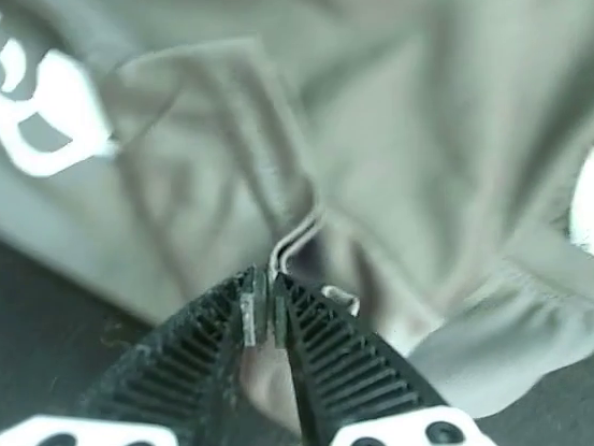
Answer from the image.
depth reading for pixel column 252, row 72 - 14 cm
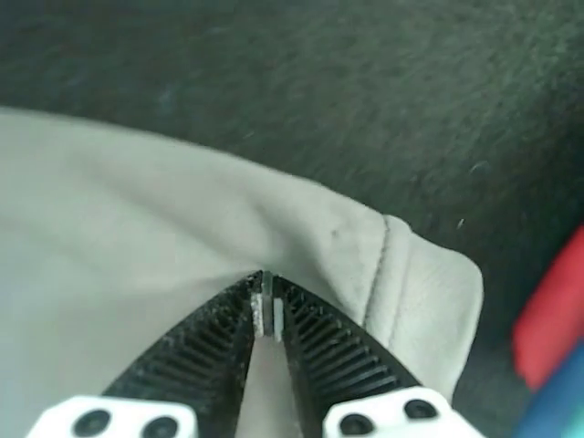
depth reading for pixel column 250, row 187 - 12 cm
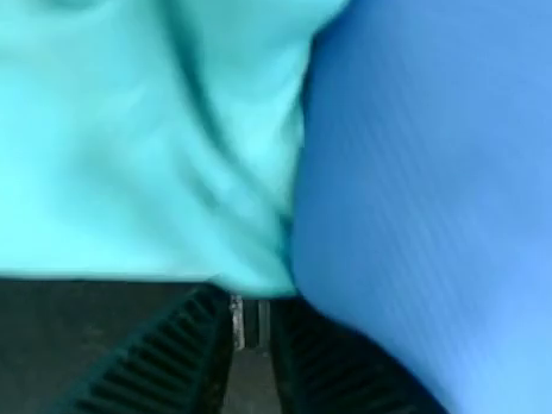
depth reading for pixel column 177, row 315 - 11 cm
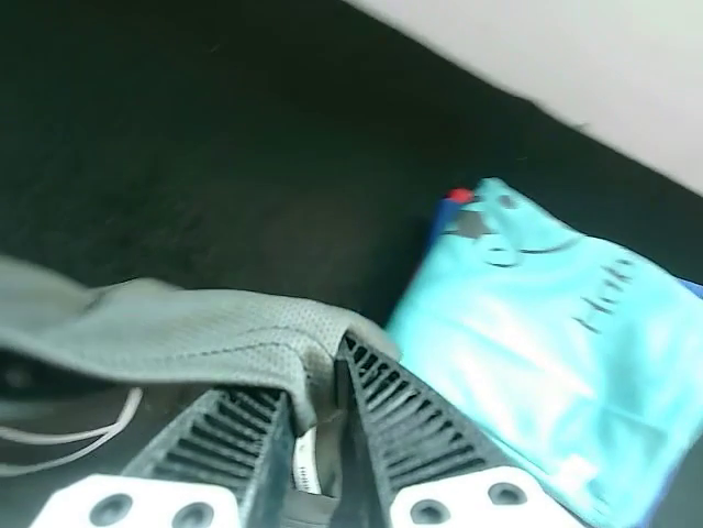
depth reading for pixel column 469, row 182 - 38 cm
